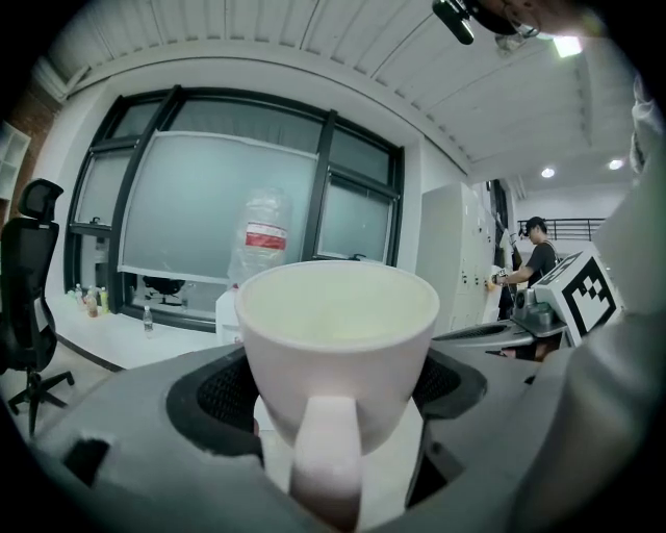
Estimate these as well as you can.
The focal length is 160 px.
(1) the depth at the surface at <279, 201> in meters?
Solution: Around 0.63 m
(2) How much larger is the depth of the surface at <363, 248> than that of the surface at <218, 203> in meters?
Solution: Around 0.53 m
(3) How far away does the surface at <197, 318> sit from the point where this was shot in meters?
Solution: Around 1.03 m
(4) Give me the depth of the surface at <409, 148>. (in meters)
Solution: Around 1.47 m
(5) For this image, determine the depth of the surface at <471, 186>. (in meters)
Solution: Around 1.74 m
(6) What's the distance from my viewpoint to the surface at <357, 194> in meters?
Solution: Around 1.43 m
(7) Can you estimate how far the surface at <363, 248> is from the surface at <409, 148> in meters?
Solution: Around 1.33 m
